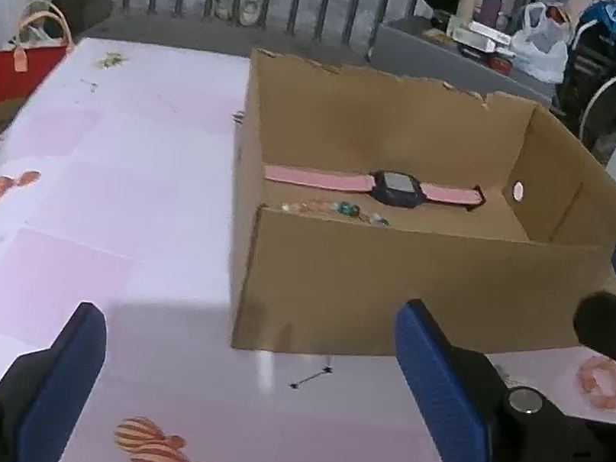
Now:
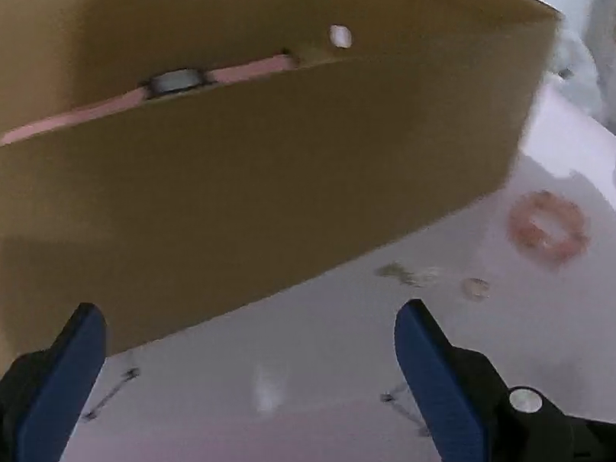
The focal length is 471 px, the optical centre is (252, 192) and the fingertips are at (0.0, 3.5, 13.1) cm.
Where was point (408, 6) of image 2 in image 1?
[573, 196]
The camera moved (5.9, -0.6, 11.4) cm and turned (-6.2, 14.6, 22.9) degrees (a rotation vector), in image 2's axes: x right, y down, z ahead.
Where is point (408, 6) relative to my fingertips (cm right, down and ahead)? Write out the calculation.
Same point in image 1: (573, 196)
Lens distortion: too large to triangulate
Depth by eye ≈ 28.7 cm
Right of the camera ≈ 10.5 cm
Down from the camera ≈ -12.5 cm
From the fingertips = (right, down, depth) - fingertips = (10.5, -12.5, 28.7) - (0.0, 3.5, 13.1) = (10.5, -16.0, 15.6) cm
Would the fingertips close on that exact spot? no
